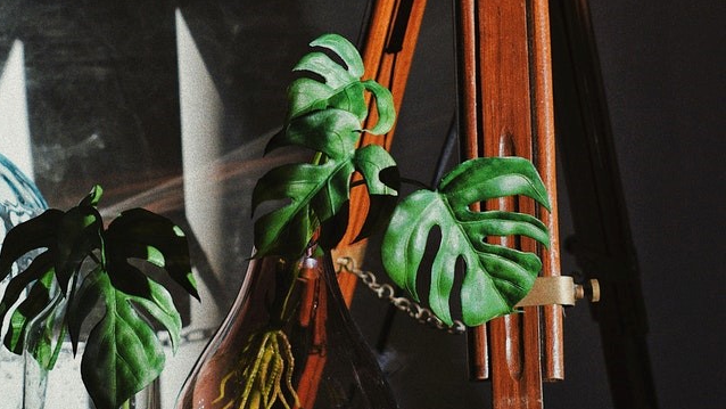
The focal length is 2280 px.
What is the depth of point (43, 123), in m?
1.466
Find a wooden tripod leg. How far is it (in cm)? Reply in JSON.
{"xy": [501, 136], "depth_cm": 125.9}
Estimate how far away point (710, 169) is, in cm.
148.6
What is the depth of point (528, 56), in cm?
127.5
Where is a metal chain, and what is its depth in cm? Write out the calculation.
Pixel: (394, 295)
Edge pixels: (335, 259), (461, 332)
Span in pixels = √((461 − 335)² + (332 − 259)²) = 146 px
Actual span ≈ 8.5 cm
Distance = focal length × actual span / span in pixels = 2280 × 8.5 / 146 = 132.7 cm
